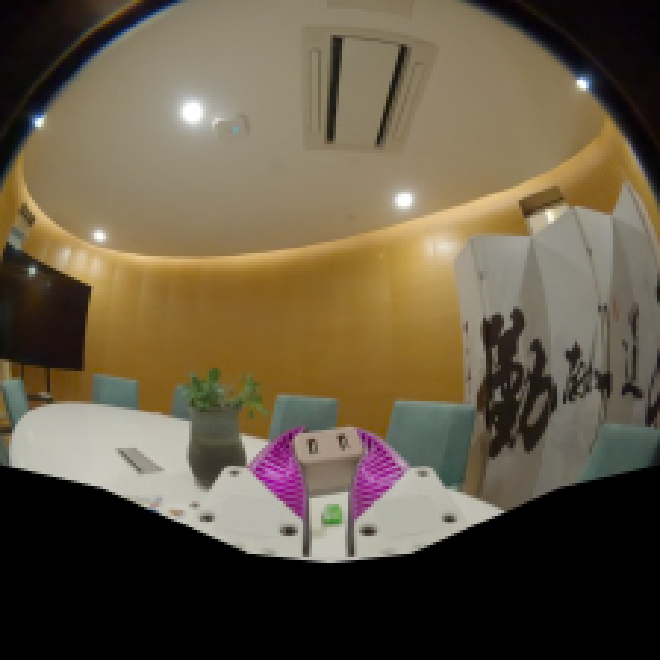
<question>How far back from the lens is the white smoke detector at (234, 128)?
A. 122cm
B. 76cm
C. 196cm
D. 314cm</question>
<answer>A</answer>
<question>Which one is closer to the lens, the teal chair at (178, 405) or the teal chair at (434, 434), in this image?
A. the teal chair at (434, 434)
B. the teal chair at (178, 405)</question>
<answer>A</answer>
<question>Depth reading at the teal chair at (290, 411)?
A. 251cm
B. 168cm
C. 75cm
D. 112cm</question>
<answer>B</answer>
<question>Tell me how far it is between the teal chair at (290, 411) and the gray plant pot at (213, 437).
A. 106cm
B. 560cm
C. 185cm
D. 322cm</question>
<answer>A</answer>
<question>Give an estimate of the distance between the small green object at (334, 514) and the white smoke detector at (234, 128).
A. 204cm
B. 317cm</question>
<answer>A</answer>
